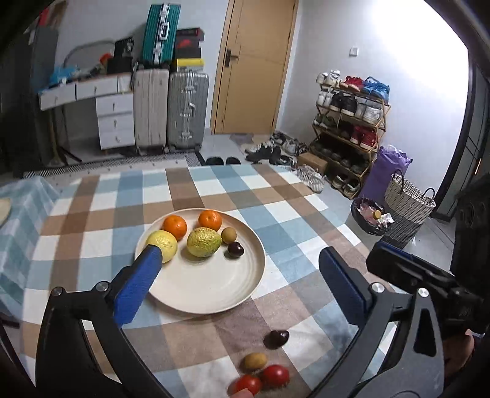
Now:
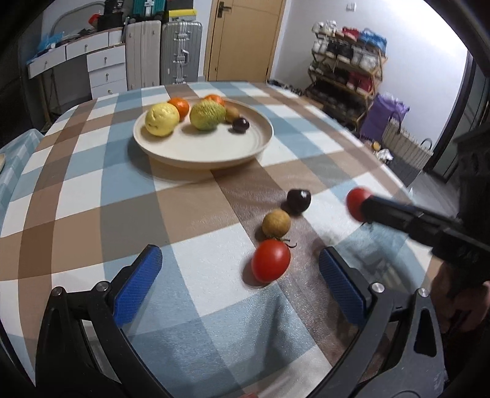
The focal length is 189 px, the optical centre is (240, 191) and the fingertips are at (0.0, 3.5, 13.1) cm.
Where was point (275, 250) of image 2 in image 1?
[250, 381]
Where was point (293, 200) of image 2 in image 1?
[273, 340]
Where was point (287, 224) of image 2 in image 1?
[262, 364]
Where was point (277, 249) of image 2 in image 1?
[252, 380]
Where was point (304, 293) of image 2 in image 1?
out of view
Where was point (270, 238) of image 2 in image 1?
[248, 373]
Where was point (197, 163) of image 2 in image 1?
[193, 312]
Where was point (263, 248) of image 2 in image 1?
[242, 380]
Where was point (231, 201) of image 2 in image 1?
[223, 337]
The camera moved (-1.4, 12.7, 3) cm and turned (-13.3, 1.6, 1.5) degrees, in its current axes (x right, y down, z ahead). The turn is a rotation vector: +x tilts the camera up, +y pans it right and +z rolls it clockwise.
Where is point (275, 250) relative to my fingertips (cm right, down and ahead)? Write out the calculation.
In image 1: (250, 381)
Lens distortion: too large to triangulate
Depth ≈ 13.0 cm
Right of the camera ≈ 2.5 cm
Down from the camera ≈ 4.2 cm
Offset = (right, down, depth) - fingertips = (2.5, 4.2, 13.0) - (0.0, 3.5, 13.1) = (2.5, 0.7, -0.1) cm
Between the fingers? maybe
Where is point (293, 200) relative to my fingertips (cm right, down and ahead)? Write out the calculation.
In image 1: (273, 340)
Lens distortion: too large to triangulate
Depth ≈ 18.3 cm
Right of the camera ≈ 5.3 cm
Down from the camera ≈ 0.9 cm
Offset = (right, down, depth) - fingertips = (5.3, 0.9, 18.3) - (0.0, 3.5, 13.1) = (5.3, -2.6, 5.2) cm
Between the fingers? no
